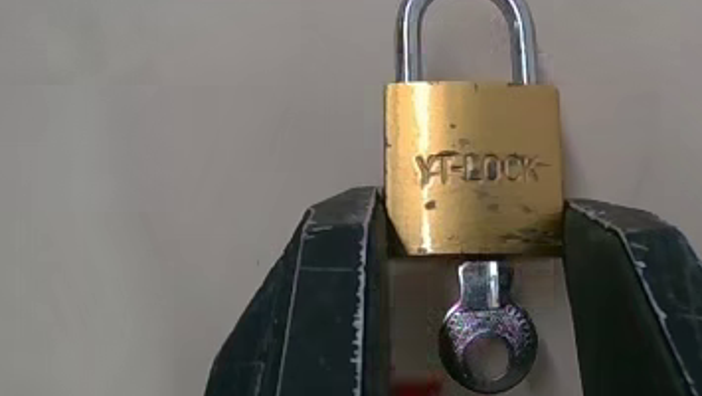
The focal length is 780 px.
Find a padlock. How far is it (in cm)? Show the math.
Pixel: (473, 149)
Endpoints: (386, 110), (558, 110)
Span in the image = 558 - 386 = 172 px
Physical span ≈ 2.3 cm
Depth = focal length × physical span / span in the image = 780 × 2.3 / 172 = 10.4 cm
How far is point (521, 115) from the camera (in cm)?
10.4
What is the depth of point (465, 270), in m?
0.102
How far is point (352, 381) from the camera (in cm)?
6.4
